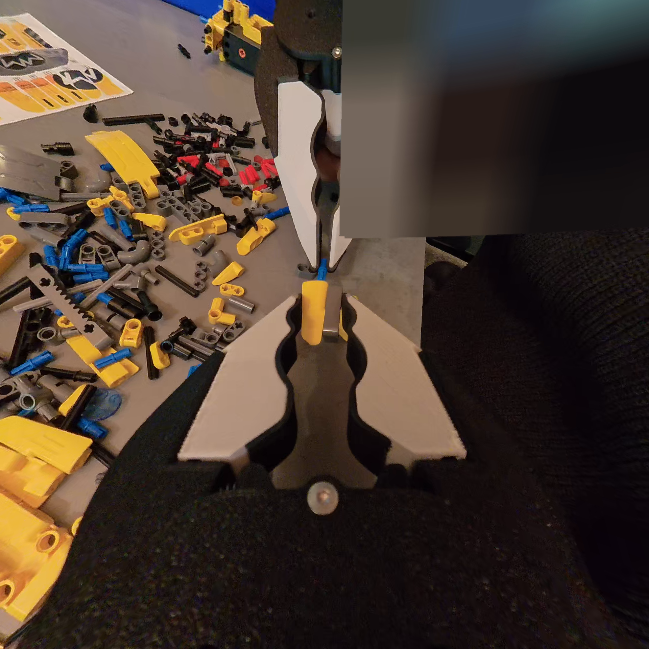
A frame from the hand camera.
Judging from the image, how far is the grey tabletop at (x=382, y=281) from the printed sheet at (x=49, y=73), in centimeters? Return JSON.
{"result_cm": 32.6}

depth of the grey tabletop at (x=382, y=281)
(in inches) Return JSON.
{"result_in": 9.0}

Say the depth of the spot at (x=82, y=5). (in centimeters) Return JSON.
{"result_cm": 28.1}

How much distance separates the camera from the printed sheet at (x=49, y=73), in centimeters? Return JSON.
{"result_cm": 22.6}

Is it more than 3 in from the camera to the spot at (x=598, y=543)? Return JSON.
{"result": true}

